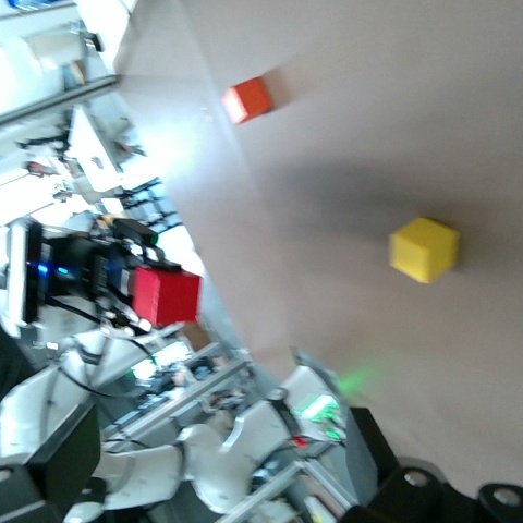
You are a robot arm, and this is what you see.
[request] Gripper-to-red block at (167,296) alignment offset, please.
Options: right 70 mm and up 0 mm | left 70 mm and up 0 mm
[reply] left 70 mm and up 0 mm
[request] With 400 mm more along my pointing direction, would I still be short of the red block at (167,296)?
Options: No | Yes
[reply] No
